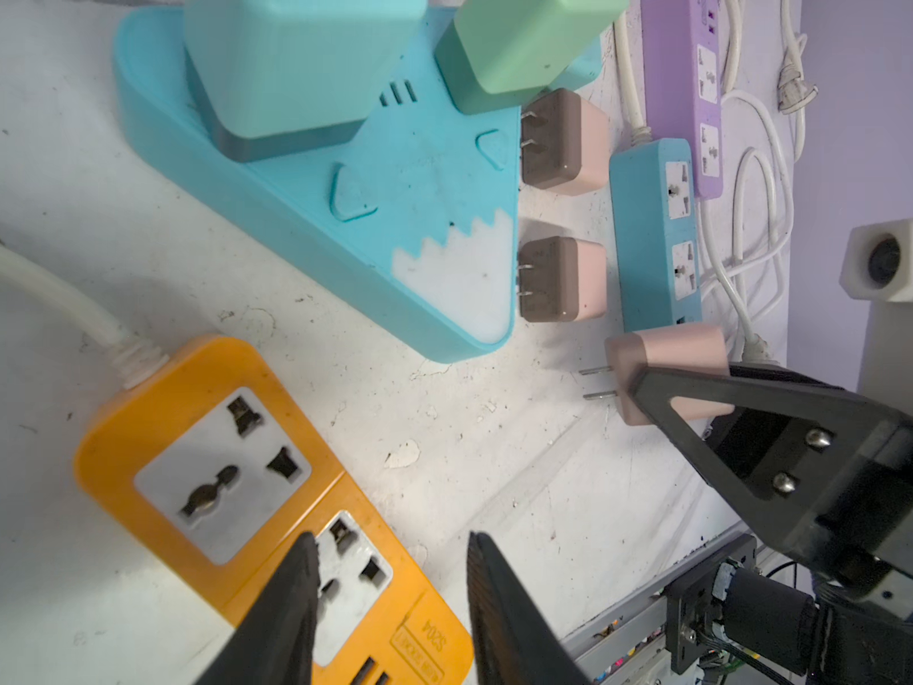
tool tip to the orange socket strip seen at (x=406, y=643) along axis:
0.7 inches
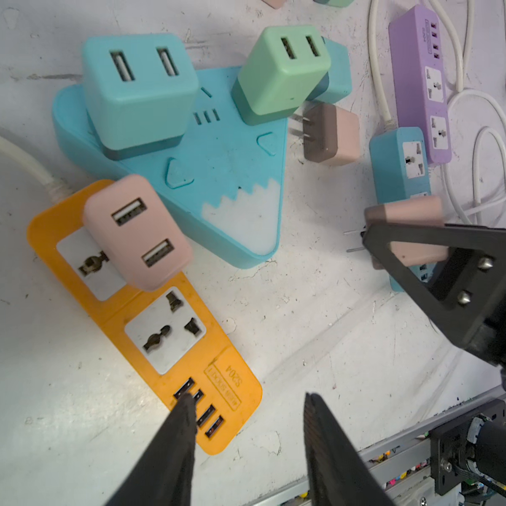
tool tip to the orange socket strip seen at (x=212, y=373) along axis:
2.4 inches
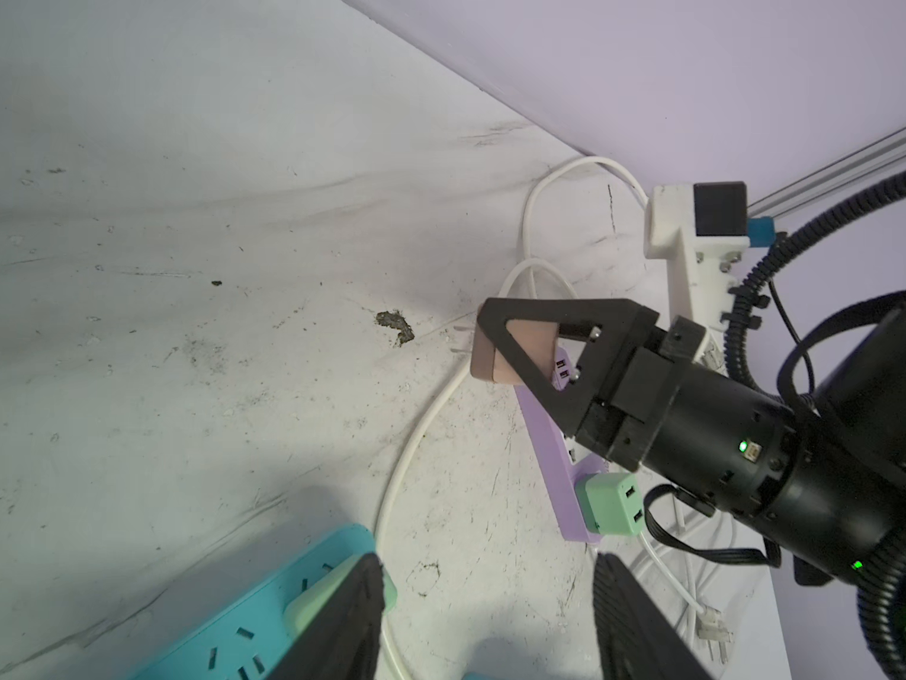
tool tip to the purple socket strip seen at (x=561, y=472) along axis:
8.0 inches
